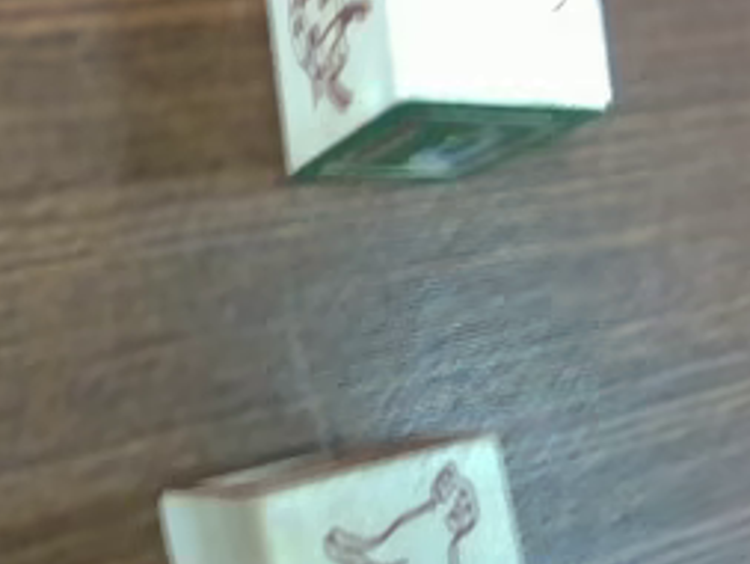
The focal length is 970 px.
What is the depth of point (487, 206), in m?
0.139
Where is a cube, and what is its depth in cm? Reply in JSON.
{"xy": [434, 7], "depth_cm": 10.1}
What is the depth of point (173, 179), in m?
0.120
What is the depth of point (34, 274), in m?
0.112
